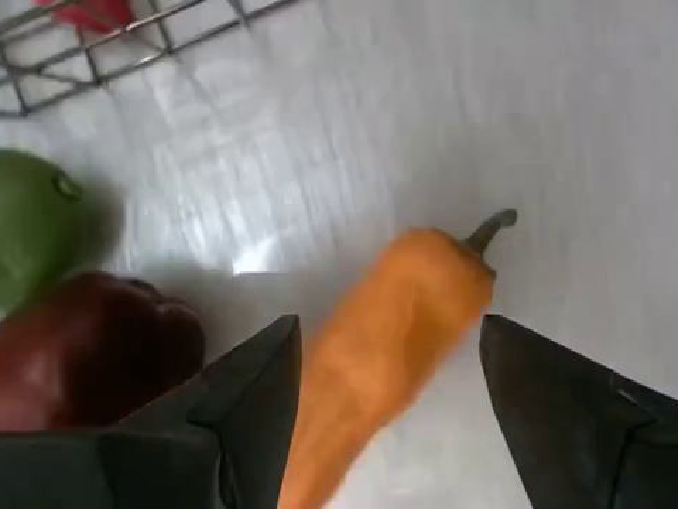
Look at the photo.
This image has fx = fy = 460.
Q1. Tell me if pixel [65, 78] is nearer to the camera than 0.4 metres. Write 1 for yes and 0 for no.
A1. 1

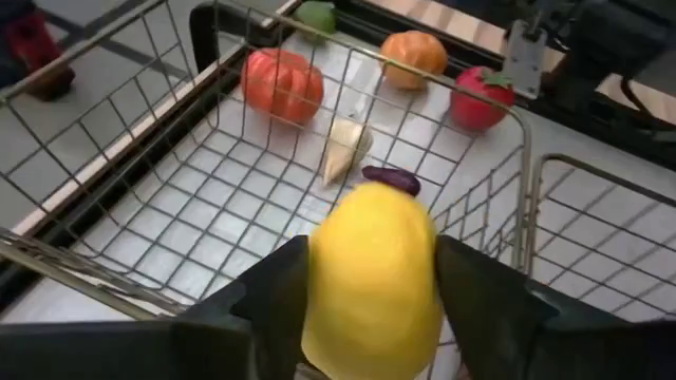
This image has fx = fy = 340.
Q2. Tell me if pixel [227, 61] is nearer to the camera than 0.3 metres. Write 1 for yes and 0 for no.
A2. 0

